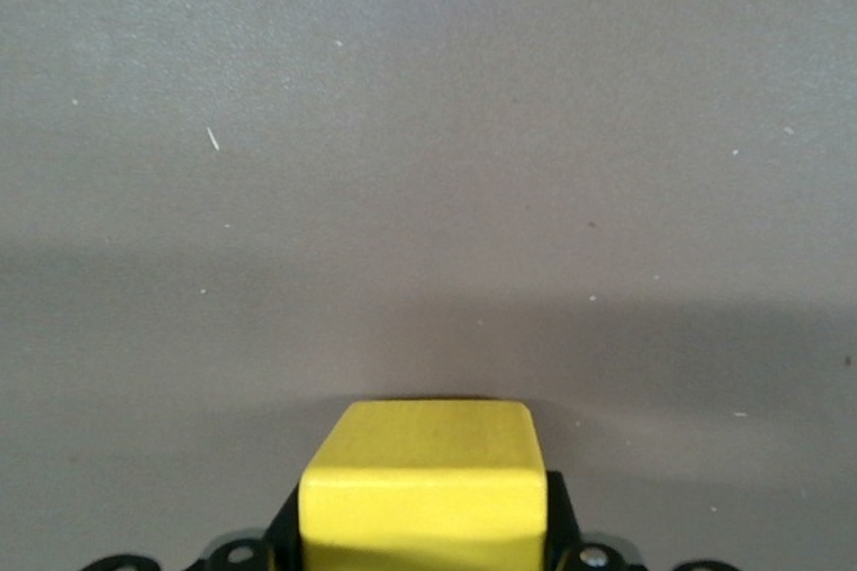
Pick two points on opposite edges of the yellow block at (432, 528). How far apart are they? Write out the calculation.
Real size ≈ 4.9 cm
Opposite edges: (301, 528), (545, 528)
Apparent size = 545 - 301 = 244 px
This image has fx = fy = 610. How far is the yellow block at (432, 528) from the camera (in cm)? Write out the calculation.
Distance from the camera = focal length * real size / apparent size = 610 * 4.9 / 244 = 12.2 cm
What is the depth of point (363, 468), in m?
0.124
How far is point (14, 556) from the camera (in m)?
0.185
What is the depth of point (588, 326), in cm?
17.0
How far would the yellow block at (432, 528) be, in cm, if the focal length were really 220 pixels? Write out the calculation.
Distance from the camera = focal length * real size / apparent size = 220 * 4.9 / 244 = 4.4 cm
